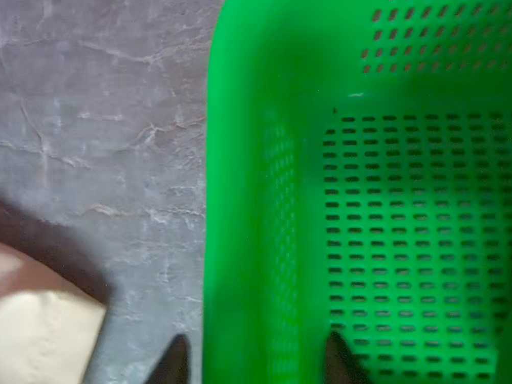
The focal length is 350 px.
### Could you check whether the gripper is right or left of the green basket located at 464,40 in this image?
left

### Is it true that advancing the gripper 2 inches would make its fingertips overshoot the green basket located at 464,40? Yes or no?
no

